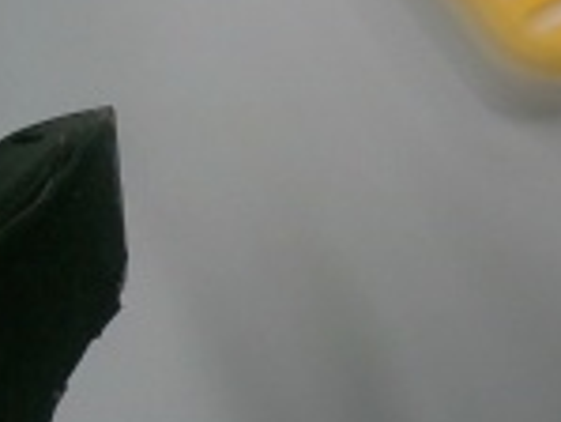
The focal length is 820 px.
depth from camera for the spot at pixel x=397, y=107
Reply in plain English.
=> That's 9.9in.
Straight-line distance, the spot at pixel x=344, y=314 to the spot at pixel x=231, y=367? Reply in plain English.
=> I get 1.3in.
What's the depth to the spot at pixel x=231, y=367? Reply in plain English.
=> Approximately 8.7in.
the depth at the spot at pixel x=336, y=333? Reply in plain English.
=> The spot at pixel x=336, y=333 sits about 8.8in away.
Which is further off, the spot at pixel x=16, y=182 or the spot at pixel x=344, y=314? Reply in plain English.
=> The spot at pixel x=344, y=314 is deeper.
i need the depth for the spot at pixel x=367, y=129
Reply in plain English.
=> Somewhere near 9.8in.
Distance from the spot at pixel x=16, y=182 to the spot at pixel x=336, y=333? Reply in plain English.
=> My estimate is 6.3in.
